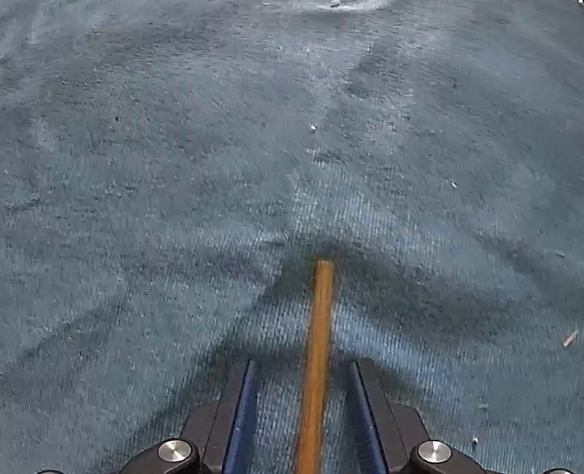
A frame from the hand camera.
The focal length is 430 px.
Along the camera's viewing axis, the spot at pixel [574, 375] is 12.1 cm out.
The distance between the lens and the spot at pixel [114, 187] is 14.3 cm.
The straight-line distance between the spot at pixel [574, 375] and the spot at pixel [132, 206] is 16.8 cm.
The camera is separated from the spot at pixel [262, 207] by 14.0 cm.
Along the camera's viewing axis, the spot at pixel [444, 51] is 15.6 cm out.
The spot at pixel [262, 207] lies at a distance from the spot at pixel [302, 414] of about 6.7 cm.
